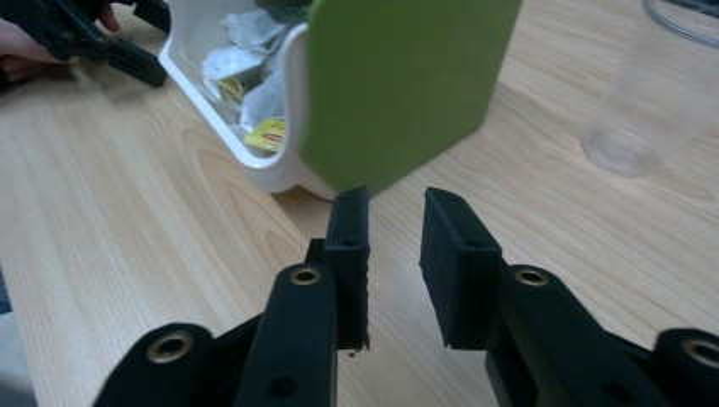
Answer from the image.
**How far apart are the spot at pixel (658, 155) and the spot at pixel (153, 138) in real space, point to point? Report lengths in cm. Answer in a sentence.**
As the crow flies, the spot at pixel (658, 155) to the spot at pixel (153, 138) is 33.7 cm.

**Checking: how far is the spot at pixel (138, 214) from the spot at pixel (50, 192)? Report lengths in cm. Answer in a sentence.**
In the real scene, the spot at pixel (138, 214) and the spot at pixel (50, 192) are separated by 6.7 cm, point to point.

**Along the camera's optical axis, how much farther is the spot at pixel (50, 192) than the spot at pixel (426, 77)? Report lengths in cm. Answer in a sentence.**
The extra depth of the spot at pixel (50, 192) over the spot at pixel (426, 77) is 5.1 cm.

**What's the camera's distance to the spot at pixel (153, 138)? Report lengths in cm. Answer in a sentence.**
From the look of it, the spot at pixel (153, 138) is 26.8 cm from the camera.

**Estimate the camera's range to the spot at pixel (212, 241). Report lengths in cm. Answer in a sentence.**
The spot at pixel (212, 241) has a depth from the camera of 21.2 cm.

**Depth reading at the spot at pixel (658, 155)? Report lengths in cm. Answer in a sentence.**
In this image, the depth of the spot at pixel (658, 155) is roughly 22.4 cm.

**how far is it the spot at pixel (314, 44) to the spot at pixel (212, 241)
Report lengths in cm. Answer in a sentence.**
As the crow flies, the spot at pixel (314, 44) to the spot at pixel (212, 241) is 13.2 cm.

